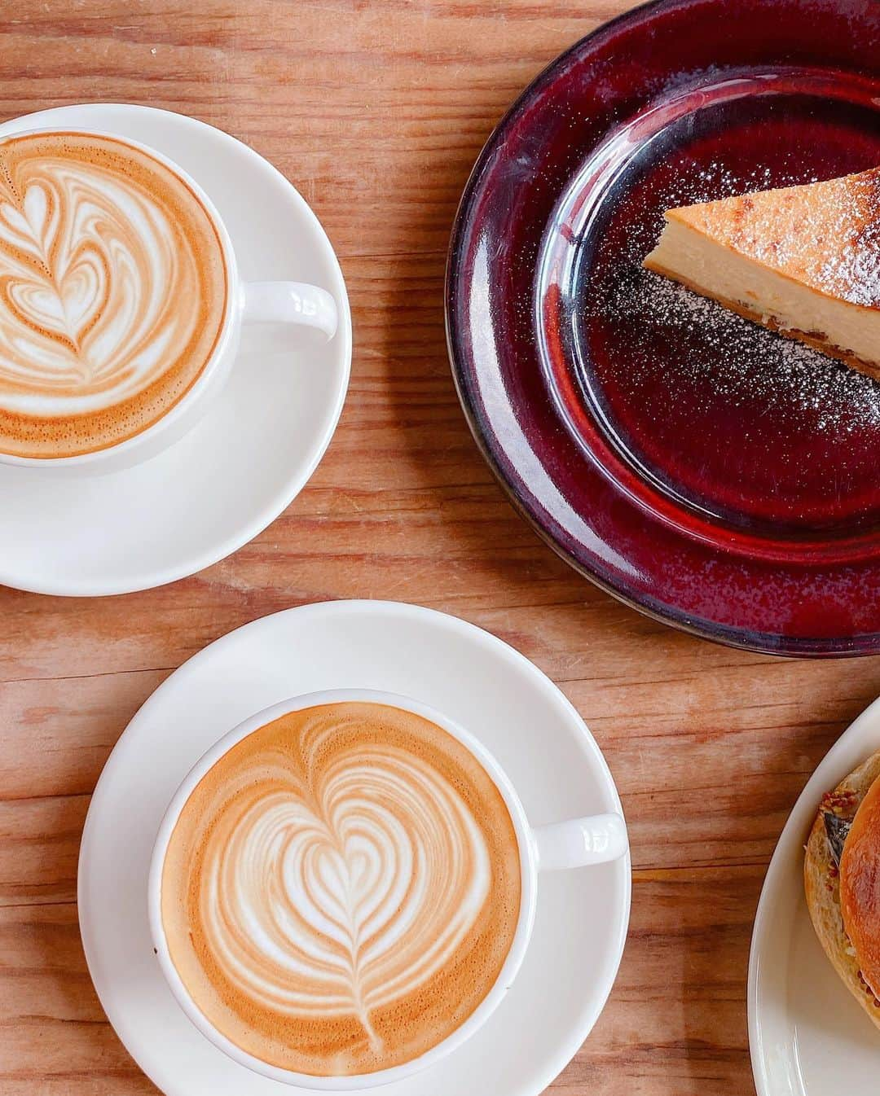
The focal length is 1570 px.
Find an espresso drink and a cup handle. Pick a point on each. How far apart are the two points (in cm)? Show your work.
Espresso drink: pixel (342, 890), depth ≈ 42.6 cm
Cup handle: pixel (581, 842), depth ≈ 41.9 cm
Difference across the image ≈ 6.6 cm
Depth difference = 42.6 − 41.9 = 0.7 cm
Straight-line distance = √(difference across the image² + depth difference²) = √(6.6² + 0.7²) = 6.6 cm
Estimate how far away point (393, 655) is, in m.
0.46
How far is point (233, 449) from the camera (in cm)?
46.1
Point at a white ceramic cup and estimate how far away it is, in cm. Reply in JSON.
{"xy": [530, 854], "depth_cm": 42.1}
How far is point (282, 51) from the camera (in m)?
0.50
